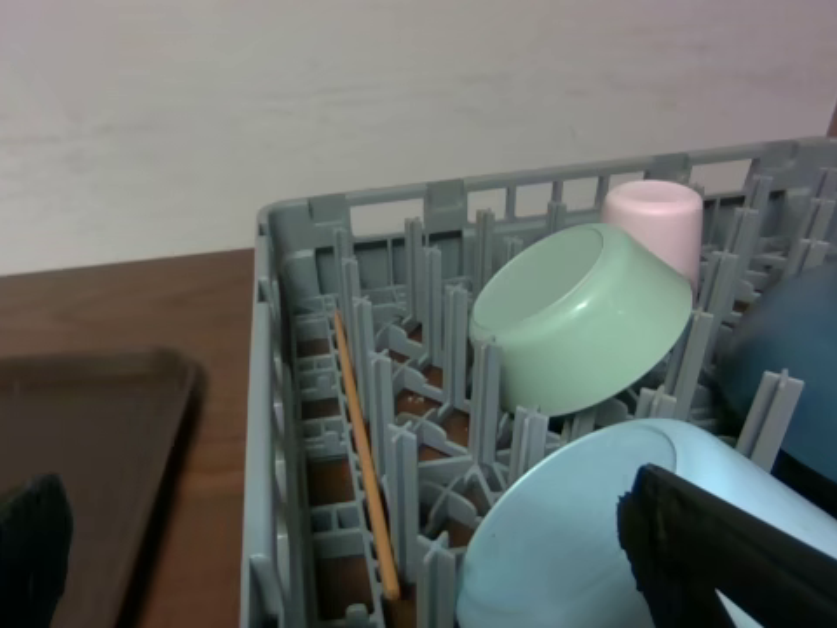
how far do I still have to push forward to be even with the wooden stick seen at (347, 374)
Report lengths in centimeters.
25.7 centimeters or so.
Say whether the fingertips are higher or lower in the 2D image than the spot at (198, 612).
In the 2D image, the fingertips appear higher than the spot at (198, 612).
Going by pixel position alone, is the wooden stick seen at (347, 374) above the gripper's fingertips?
Yes.
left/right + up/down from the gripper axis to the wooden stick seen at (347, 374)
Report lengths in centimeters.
Move 0.6 centimeters right and 12.5 centimeters down.
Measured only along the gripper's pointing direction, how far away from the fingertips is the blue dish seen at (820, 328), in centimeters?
About 15.1 centimeters.
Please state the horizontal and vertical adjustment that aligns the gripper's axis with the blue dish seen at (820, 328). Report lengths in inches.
Move the gripper 8.3 inches right and 1.5 inches down.
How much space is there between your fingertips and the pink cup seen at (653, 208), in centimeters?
Distance is 33.8 centimeters.
